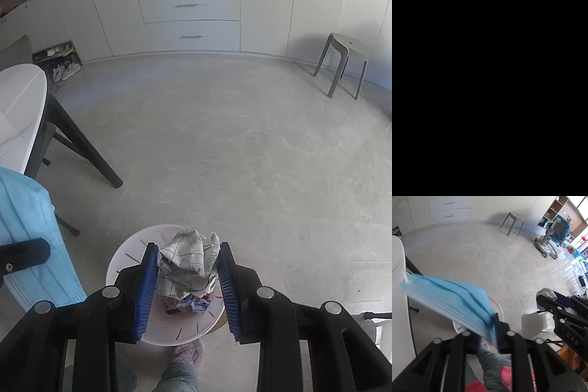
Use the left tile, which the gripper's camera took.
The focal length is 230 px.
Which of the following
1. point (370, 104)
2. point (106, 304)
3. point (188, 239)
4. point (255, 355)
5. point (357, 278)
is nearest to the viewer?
point (106, 304)

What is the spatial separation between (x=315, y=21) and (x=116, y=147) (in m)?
1.73

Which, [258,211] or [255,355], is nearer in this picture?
[255,355]

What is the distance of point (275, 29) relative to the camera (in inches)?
53.20

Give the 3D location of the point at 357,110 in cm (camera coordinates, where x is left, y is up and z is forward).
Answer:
(-119.4, 61.9, 129.0)

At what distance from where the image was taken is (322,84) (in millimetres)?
1432

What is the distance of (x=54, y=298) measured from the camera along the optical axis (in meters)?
0.13

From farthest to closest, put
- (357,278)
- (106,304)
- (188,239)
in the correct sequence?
(357,278) > (188,239) > (106,304)

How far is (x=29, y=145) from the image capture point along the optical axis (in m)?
0.33

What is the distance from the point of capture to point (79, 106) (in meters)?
1.53

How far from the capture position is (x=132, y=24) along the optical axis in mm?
1471

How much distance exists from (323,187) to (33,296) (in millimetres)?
1216

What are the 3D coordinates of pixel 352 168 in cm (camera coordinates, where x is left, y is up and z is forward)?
(-90.4, 15.1, 108.3)

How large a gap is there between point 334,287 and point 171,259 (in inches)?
40.41

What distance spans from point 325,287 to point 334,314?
99.6cm

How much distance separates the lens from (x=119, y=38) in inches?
63.04

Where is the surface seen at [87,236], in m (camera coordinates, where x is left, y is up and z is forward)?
(0.536, -0.200, 1.028)

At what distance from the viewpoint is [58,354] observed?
52mm

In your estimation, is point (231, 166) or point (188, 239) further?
point (231, 166)

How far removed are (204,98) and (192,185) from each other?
667 mm

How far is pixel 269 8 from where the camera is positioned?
1197mm

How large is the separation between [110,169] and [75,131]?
0.987ft

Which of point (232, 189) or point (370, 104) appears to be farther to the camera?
point (370, 104)
